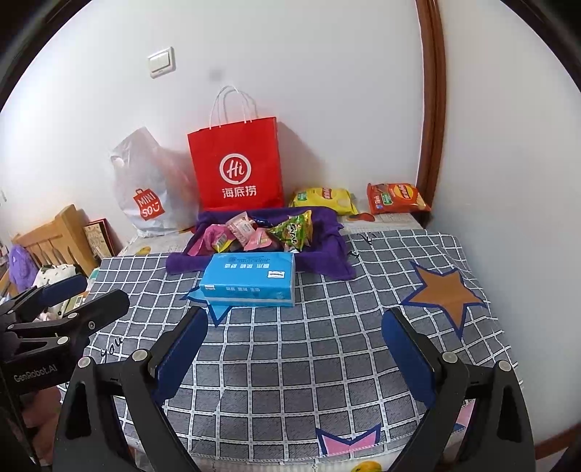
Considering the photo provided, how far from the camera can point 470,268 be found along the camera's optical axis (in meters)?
0.465

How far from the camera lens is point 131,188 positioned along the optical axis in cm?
49.0

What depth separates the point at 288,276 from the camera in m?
0.350

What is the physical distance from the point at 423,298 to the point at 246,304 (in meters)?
0.315

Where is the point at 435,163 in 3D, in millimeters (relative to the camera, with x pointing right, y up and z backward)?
(447, 266, -574)

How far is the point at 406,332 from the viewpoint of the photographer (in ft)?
0.278

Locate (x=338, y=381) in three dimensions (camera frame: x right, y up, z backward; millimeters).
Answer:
(58, -178, -255)

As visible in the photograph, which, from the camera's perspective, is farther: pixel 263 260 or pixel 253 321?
pixel 263 260

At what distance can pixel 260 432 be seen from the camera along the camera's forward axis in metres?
0.202

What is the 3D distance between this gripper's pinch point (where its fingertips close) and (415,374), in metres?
0.078

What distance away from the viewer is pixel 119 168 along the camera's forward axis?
1.407ft

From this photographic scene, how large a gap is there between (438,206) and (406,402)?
0.621 meters

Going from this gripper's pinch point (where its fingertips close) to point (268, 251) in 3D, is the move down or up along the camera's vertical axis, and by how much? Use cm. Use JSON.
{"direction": "up", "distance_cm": 2.8}

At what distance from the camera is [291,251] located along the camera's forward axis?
0.455 meters

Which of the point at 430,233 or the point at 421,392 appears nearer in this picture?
the point at 421,392

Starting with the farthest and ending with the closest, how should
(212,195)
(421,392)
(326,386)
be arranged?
(212,195), (326,386), (421,392)

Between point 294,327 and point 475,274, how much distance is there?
0.490 metres

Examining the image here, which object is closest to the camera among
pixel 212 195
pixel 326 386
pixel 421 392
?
pixel 421 392

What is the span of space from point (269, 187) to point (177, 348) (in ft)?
1.740

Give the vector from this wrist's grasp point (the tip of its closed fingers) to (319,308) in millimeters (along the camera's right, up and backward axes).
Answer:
(40, -65, -233)

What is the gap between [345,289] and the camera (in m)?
0.392

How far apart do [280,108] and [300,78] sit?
0.106 m

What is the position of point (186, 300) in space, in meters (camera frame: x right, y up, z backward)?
(-0.209, -0.102, -0.386)

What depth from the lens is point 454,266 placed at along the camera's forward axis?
409 millimetres

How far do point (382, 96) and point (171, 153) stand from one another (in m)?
0.666

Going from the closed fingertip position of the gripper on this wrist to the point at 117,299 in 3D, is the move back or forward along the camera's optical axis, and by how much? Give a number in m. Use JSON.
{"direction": "back", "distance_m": 0.019}

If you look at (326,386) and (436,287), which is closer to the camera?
(326,386)
